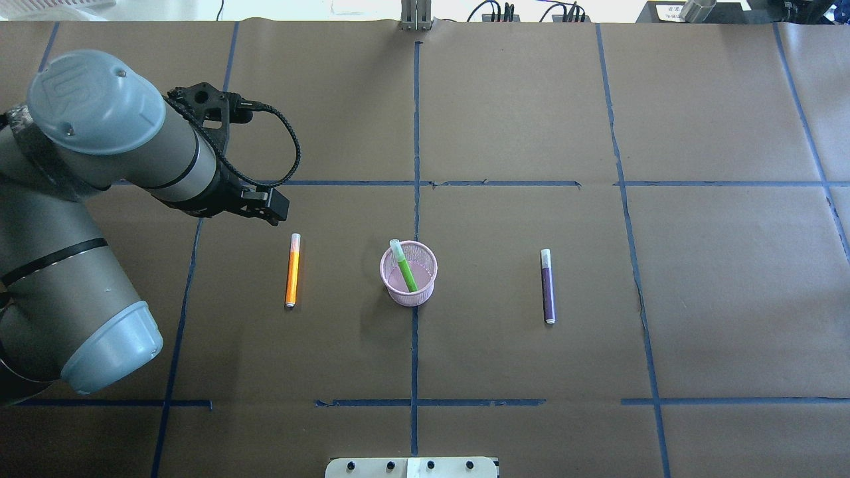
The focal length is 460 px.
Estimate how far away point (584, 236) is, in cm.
86.2
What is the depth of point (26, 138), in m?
0.338
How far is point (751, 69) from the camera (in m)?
0.989
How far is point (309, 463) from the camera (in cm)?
72.2
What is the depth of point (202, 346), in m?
0.788
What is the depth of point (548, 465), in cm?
72.6
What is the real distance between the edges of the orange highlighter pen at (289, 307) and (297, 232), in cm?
13.7
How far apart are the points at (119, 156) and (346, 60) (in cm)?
71.6
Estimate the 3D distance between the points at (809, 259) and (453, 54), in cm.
79.5
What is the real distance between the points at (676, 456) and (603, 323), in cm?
22.6
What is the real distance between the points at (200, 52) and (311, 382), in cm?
74.6
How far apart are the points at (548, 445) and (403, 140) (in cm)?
60.9
